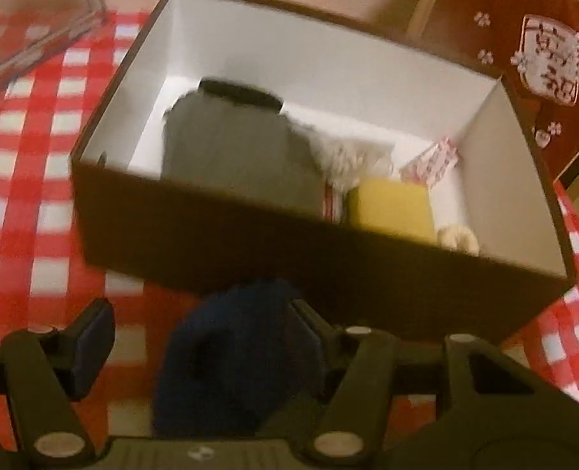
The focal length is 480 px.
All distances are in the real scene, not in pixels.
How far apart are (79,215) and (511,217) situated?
34.4cm

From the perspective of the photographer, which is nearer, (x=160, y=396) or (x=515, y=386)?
(x=515, y=386)

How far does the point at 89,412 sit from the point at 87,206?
0.133m

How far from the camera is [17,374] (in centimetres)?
7.5

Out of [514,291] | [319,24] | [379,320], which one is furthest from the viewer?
[319,24]

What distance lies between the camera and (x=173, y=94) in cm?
45.2

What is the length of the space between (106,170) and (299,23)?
10.21 inches

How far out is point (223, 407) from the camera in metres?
0.284

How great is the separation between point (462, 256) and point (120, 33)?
44.9 centimetres

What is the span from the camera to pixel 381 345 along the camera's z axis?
0.325 feet

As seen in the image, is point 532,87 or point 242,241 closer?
point 242,241

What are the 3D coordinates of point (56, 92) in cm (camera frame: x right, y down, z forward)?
(-22.8, -14.0, 41.5)

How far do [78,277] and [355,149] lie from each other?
24.3cm

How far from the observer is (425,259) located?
27.6cm

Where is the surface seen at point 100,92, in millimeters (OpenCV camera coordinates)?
(-186, -142, 431)

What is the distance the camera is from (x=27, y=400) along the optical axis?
67 millimetres

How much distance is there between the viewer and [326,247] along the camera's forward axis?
27.3 centimetres

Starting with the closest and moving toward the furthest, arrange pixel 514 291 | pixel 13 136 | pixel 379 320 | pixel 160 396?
pixel 160 396 < pixel 514 291 < pixel 379 320 < pixel 13 136

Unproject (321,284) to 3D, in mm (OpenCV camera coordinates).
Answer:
(21, 32, 306)

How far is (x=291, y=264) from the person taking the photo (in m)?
0.290

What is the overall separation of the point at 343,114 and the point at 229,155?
166 mm

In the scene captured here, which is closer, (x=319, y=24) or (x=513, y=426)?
(x=513, y=426)

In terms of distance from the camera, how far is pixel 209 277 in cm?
31.4
